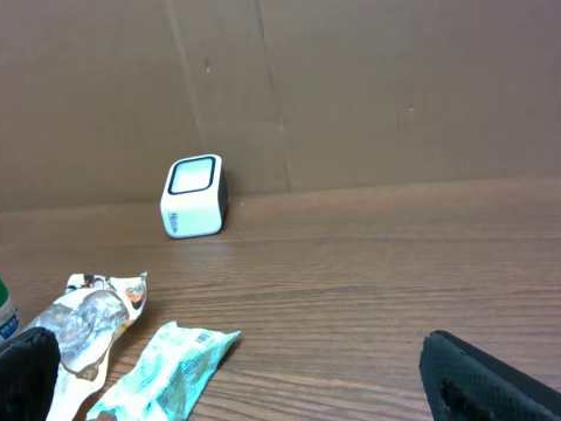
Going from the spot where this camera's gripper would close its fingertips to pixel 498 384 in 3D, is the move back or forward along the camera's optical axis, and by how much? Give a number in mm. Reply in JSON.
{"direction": "back", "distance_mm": 23}

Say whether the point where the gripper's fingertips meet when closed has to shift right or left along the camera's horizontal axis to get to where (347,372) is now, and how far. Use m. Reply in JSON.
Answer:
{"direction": "right", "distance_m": 0.062}

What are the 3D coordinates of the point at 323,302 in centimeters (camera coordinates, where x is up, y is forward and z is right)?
(-9.2, 38.8, 4.2)

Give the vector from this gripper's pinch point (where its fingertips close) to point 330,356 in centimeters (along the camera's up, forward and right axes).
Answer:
(-8.8, 23.1, 5.1)

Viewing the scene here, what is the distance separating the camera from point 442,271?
402mm

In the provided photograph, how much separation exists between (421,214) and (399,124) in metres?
0.142

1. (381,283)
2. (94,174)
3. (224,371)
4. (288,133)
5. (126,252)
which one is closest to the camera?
(224,371)

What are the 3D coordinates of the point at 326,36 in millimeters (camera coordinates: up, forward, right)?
(241, 533, 63)

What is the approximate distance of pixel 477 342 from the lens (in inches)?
12.51

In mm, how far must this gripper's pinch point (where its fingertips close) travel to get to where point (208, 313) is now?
319

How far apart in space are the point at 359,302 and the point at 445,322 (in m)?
0.076

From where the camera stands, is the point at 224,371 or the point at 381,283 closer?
the point at 224,371

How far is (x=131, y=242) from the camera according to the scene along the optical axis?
58.2 cm

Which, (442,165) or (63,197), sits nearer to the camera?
(442,165)

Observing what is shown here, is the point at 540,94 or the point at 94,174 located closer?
the point at 540,94

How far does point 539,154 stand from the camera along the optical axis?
0.545 m

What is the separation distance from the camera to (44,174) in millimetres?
786

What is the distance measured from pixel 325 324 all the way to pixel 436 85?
365 mm

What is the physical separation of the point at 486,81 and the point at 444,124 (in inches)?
2.79

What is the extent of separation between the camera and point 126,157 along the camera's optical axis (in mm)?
710

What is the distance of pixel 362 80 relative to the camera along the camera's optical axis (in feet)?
1.802

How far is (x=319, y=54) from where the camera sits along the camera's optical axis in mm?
546

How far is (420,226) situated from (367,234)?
64 mm

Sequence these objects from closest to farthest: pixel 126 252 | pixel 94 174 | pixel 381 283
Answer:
1. pixel 381 283
2. pixel 126 252
3. pixel 94 174

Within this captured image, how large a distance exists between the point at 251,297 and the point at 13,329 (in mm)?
255

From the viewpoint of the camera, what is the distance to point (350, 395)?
0.289 meters

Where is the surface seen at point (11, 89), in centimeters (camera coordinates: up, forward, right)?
(24.3, 70.4, -54.0)
